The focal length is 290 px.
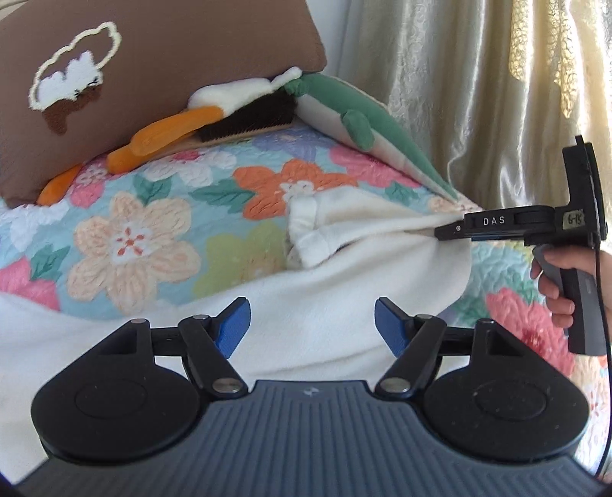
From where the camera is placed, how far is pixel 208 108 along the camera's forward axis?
14.97 inches

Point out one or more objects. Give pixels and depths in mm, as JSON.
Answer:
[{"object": "floral quilt", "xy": [153, 229], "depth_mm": 299}]

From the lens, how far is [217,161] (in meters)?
0.39

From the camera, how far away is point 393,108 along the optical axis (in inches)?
29.71

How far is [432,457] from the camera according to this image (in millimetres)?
37

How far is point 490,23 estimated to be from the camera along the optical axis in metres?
0.43

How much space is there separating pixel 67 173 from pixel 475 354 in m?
0.48

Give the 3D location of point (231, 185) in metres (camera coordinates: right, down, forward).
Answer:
(-0.102, -0.067, 0.361)

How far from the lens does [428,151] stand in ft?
2.44

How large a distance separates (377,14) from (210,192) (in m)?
0.75

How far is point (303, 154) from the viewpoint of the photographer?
1.453ft

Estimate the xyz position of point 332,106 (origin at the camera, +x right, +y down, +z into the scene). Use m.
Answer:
(0.041, -0.228, 0.467)

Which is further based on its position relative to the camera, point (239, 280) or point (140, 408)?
point (239, 280)

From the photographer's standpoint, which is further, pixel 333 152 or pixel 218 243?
pixel 333 152

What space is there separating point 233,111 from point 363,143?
0.721 ft

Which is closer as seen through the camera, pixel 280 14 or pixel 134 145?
pixel 134 145

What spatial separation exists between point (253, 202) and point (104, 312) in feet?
0.70

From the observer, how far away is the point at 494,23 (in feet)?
1.36
